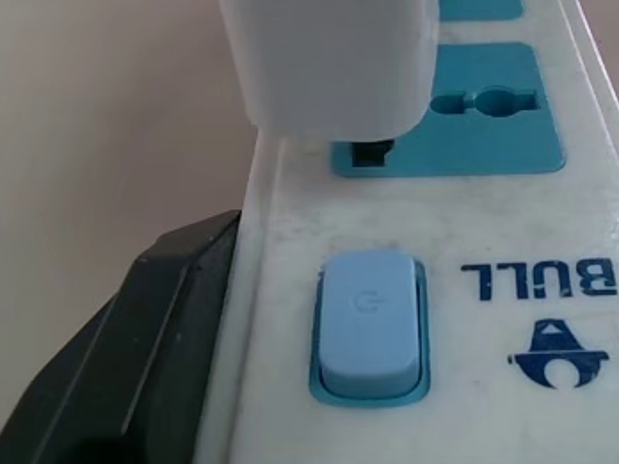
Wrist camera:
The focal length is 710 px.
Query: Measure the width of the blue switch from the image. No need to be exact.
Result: 11 millimetres
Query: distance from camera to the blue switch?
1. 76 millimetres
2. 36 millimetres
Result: 1. 76 millimetres
